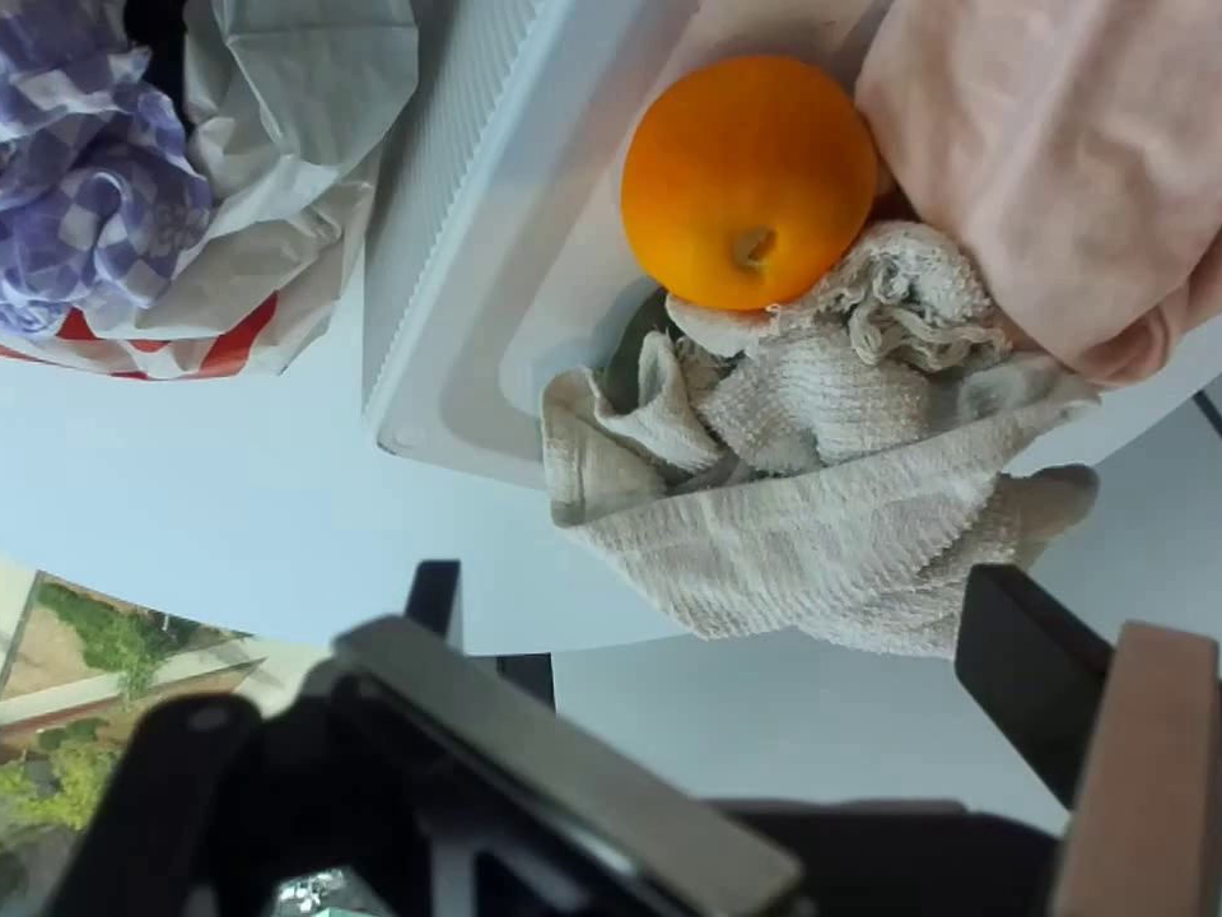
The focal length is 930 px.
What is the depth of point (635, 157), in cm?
27.5
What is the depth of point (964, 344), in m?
0.310
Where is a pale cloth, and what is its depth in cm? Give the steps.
Pixel: (815, 535)
Endpoints: (662, 613), (979, 277)
Size in the image = sqrt((979 - 662)**2 + (613 - 277)**2) = 462 px
True size ~ 16.8 cm
Distance = focal length * true size / size in the image = 930 * 16.8 / 462 = 33.8 cm
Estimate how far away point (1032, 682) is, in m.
0.139
